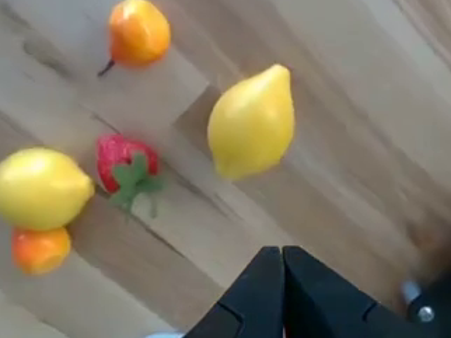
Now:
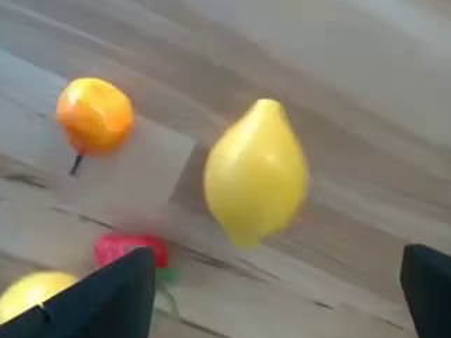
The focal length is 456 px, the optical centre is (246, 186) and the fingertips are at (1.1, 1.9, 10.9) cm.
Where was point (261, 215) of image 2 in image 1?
[248, 158]
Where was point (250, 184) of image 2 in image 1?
[247, 130]
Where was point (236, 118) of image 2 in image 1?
[251, 73]
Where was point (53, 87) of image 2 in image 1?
out of view
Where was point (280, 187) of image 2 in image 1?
[271, 140]
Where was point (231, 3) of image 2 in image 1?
out of view
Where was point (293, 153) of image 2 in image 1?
[290, 116]
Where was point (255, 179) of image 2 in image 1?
[253, 128]
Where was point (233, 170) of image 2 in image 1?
[237, 115]
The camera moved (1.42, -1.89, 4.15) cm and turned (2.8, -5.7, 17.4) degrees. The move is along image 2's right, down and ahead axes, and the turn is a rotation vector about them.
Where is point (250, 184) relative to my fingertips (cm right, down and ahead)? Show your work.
Match in image 1: (247, 130)
Lens distortion: small
With the camera's turn undone = (247, 130) rotated by (-2.8, 5.7, -17.4) degrees = (278, 147)
Shift in y = 147 - 184 = -37 px
Pixels from centre = 147 - 186 = -39 px
Depth = (focal length · move down - pixels from centre · move ahead) / shift = (456 · (-1.89) - (-39) · 4.15) / (-37) = (-861.84 - (-161.85)) / (-37) = -699.99 / (-37) = 18.9 cm
Right of the camera = (x - centre x) · depth / focal length = (250 - 246) · 18.9 / 456 = 0.2 cm
Down from the camera = (y - centre y) · depth / focal length = (184 - 186) · 18.9 / 456 = -0.1 cm
From the fingertips = (right, down, depth) - fingertips = (0.2, -0.1, 18.9) - (1.1, 1.9, 10.9) = (-0.9, -2.0, 8.0) cm
Would the fingertips close on that exact spot? no
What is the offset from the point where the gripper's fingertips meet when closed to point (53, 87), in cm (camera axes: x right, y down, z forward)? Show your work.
Match in image 1: out of view, so can't triangulate
Depth ≈ 20.4 cm
Right of the camera = (x - centre x) · depth / focal length = (53 - 246) · 20.4 / 456 = -8.6 cm
Down from the camera = (y - centre y) · depth / focal length = (87 - 186) · 20.4 / 456 = -4.4 cm
From the fingertips = (right, down, depth) - fingertips = (-8.6, -4.4, 20.4) - (1.1, 1.9, 10.9) = (-9.7, -6.3, 9.5) cm
Would the fingertips close on that exact spot? no
